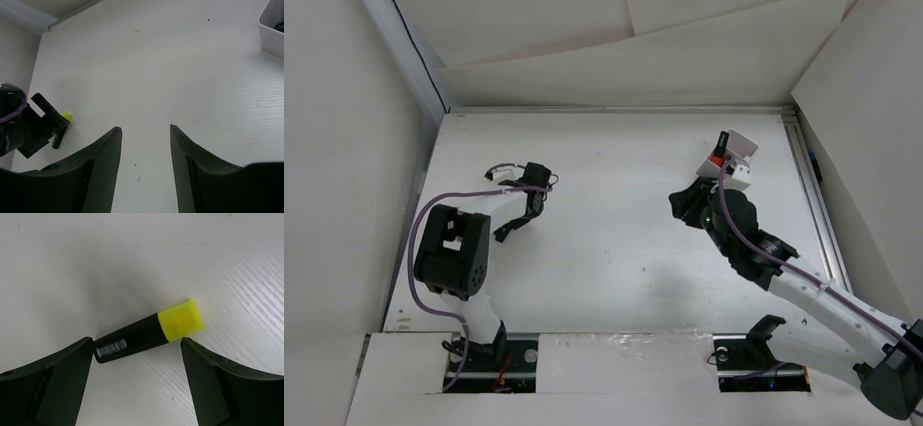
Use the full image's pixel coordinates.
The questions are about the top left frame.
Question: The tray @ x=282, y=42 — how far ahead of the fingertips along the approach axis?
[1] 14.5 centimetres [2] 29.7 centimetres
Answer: 1

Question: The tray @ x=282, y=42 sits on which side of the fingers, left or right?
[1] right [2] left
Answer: 1

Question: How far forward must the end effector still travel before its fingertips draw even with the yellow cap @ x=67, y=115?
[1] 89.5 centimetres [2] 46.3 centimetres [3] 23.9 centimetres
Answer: 3

